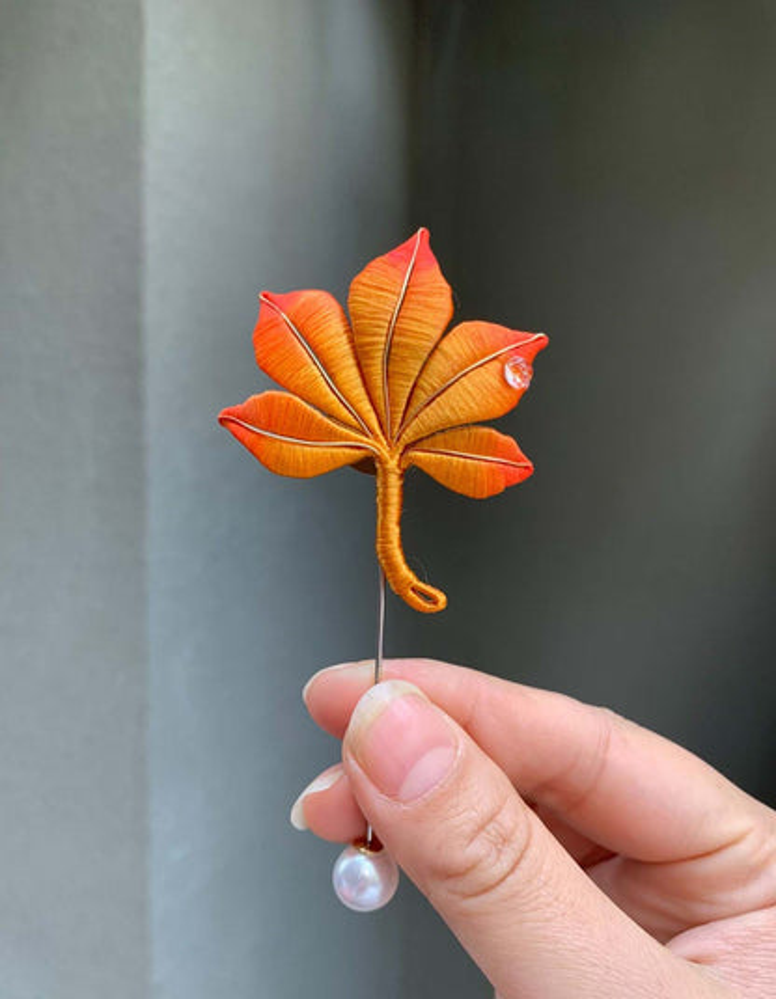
The thin metal wire at column 377, row 653 and the maple leaf shape at column 387, row 394 are 3.7cm apart.
The maple leaf shape at column 387, row 394 has a width of 4.3cm.
